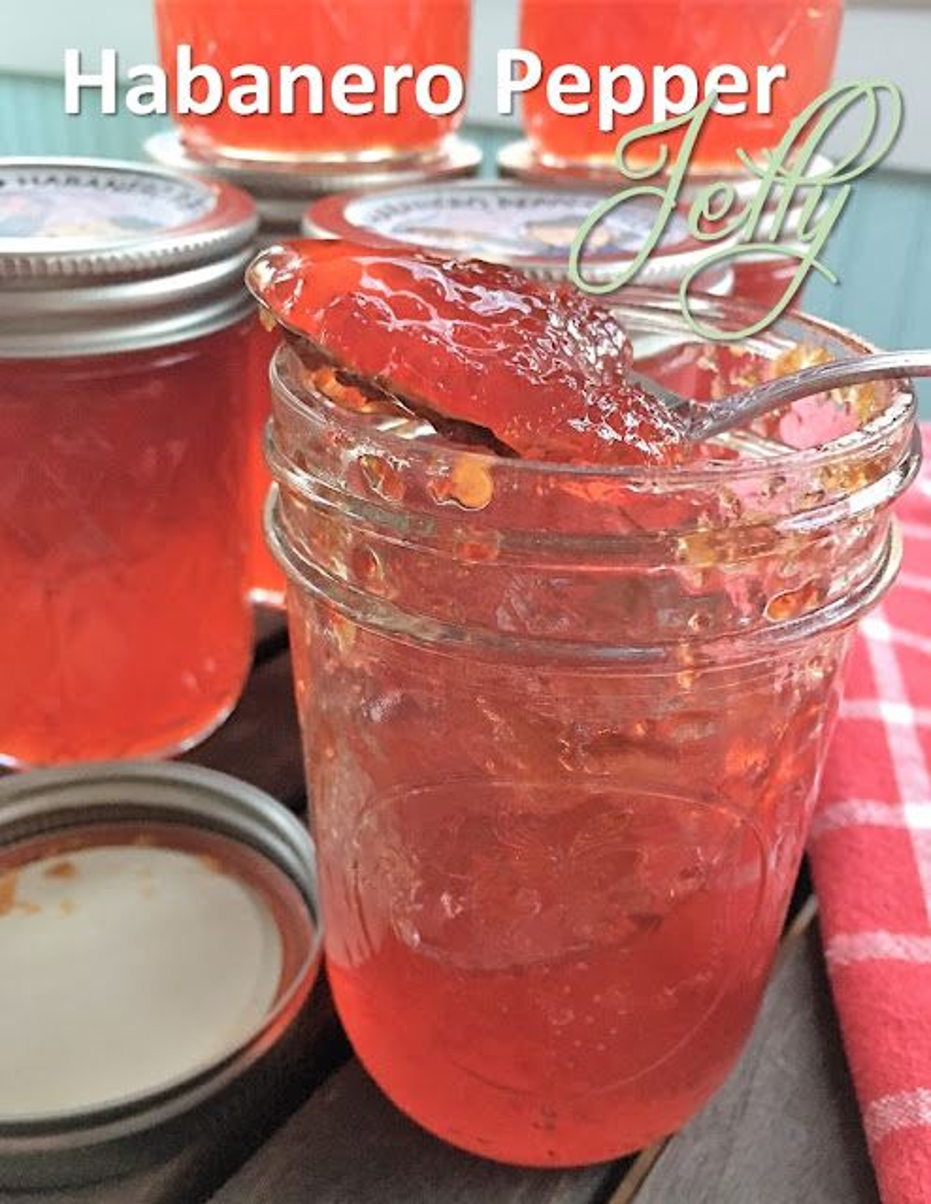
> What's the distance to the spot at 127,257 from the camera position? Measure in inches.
11.2 inches
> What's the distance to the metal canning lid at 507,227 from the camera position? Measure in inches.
13.0 inches
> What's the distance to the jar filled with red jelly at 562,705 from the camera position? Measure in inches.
9.1 inches
